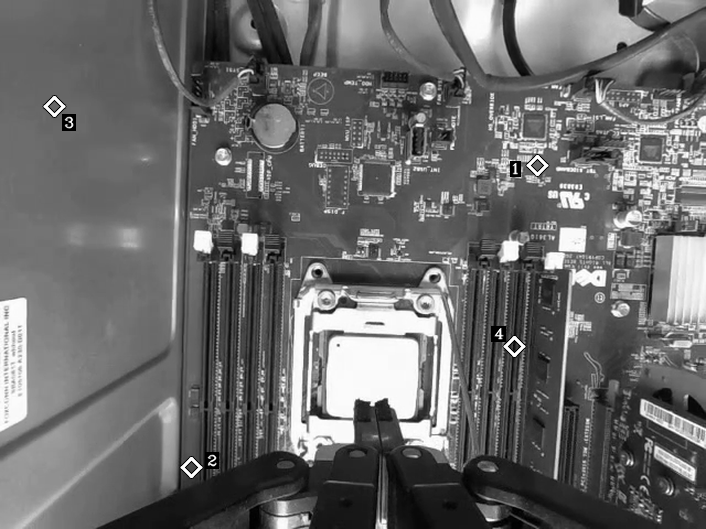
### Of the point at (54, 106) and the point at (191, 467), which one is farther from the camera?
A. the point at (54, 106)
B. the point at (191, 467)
B

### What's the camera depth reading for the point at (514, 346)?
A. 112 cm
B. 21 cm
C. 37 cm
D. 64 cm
B

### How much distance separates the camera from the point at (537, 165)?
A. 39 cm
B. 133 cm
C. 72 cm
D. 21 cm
D

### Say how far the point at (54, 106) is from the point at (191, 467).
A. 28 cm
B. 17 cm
B

